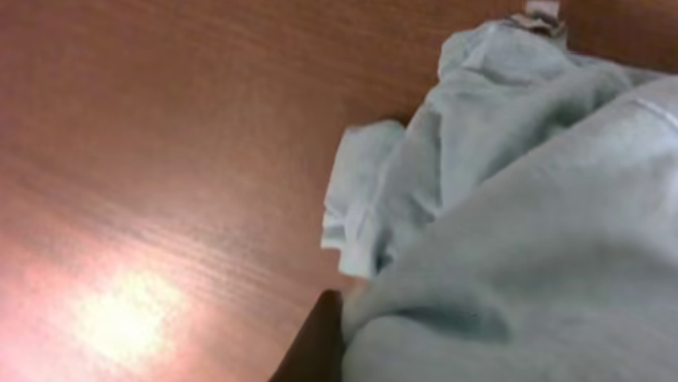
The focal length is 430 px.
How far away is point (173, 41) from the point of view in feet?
1.038

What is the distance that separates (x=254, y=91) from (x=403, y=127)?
108 millimetres

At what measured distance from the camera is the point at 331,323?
0.264ft

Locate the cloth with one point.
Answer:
(553, 234)

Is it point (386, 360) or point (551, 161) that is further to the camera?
point (551, 161)

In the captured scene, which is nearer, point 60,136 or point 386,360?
point 386,360

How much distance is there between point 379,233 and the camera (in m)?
0.236

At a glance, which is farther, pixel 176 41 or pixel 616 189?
pixel 176 41

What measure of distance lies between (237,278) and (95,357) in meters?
0.174

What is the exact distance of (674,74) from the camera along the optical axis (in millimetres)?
209

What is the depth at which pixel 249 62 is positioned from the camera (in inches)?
11.63

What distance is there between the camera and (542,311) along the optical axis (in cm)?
14.6

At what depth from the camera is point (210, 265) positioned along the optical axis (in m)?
0.321

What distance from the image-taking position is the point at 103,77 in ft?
1.127

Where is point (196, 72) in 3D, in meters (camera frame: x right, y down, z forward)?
(-0.102, -0.085, 0.311)

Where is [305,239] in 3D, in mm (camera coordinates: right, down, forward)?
(-22, 33, 290)

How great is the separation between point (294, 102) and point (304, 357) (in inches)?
9.21

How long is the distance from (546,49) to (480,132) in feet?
0.187
